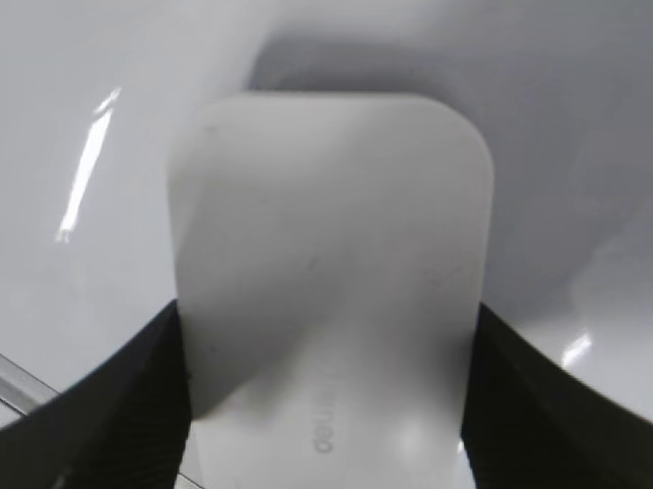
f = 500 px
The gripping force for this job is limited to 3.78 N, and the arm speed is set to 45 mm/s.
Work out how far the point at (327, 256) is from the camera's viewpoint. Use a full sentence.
The depth at the point at (327, 256) is 10.1 cm.
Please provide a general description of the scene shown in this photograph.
A white object with rounded corners occupies the centre of the view, with dark gripper parts on either side of it. Behind it lies a glossy, pale surface with bright reflections and soft shadows.
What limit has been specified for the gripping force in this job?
3.78 N.
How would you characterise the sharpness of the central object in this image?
Blurry and out of focus.
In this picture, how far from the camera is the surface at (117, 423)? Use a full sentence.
From the lens, the surface at (117, 423) is about 7.4 cm away.
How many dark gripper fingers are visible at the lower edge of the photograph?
There are two dark gripper fingers visible.
